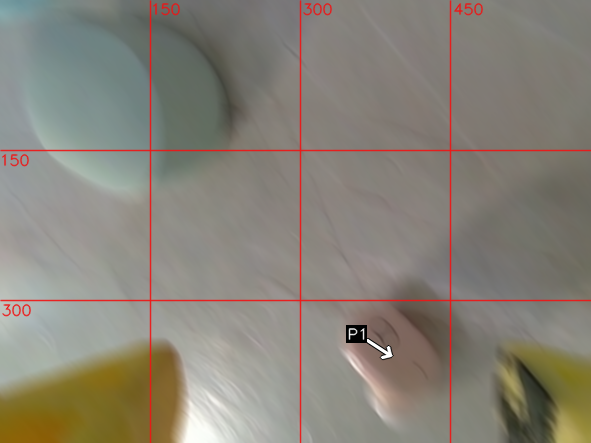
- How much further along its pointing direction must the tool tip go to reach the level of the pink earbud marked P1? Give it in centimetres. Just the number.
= 2.0
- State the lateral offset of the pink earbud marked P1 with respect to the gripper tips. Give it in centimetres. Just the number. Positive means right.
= 1.1
